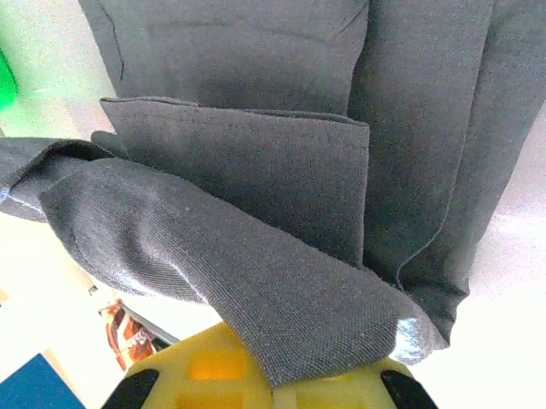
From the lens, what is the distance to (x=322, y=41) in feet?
0.502

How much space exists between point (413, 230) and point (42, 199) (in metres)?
0.153

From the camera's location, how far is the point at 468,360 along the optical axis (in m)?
0.203

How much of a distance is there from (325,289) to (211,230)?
0.035 meters

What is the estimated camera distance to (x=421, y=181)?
154 mm

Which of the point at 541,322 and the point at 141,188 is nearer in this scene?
the point at 141,188

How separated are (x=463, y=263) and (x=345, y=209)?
0.079 m

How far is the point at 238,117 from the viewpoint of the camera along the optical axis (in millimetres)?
126

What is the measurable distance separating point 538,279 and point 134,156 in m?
0.184

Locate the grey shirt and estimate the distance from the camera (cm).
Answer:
(249,56), 17.9 cm

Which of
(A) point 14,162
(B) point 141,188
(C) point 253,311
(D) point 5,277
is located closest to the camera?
(C) point 253,311

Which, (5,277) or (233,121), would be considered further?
(5,277)

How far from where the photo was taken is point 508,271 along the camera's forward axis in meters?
0.160

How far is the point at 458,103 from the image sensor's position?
0.132 m

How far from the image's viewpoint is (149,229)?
0.104 metres

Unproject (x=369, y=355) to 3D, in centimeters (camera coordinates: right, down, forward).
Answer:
(1.8, 2.8, 6.7)

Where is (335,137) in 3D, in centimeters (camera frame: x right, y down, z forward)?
(2.0, -2.1, 11.3)

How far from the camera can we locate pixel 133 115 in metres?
0.149
